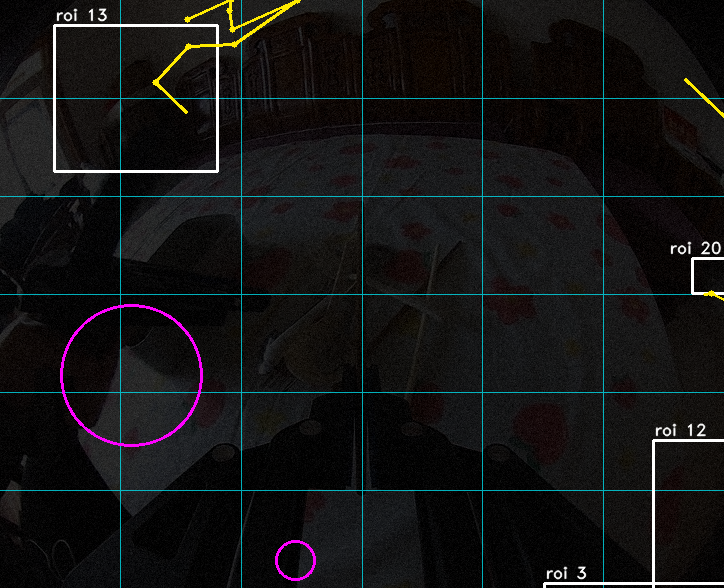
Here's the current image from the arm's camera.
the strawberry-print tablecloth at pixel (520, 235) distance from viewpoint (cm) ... 29
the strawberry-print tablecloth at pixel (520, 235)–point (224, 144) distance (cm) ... 177
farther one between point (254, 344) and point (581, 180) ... point (581, 180)
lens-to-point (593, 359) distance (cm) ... 18
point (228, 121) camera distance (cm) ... 127
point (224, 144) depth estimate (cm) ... 138
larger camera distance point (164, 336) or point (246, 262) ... point (246, 262)
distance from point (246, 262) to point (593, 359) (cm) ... 39
